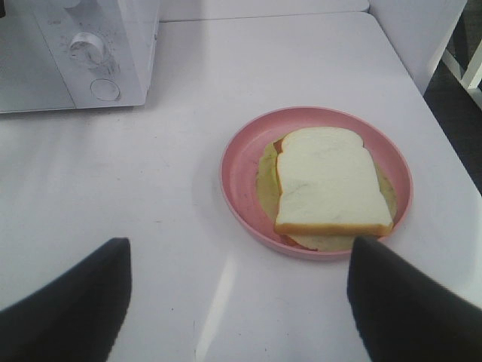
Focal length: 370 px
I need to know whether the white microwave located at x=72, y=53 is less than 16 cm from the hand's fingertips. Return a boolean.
False
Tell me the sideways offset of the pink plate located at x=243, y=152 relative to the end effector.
1.0 cm right.
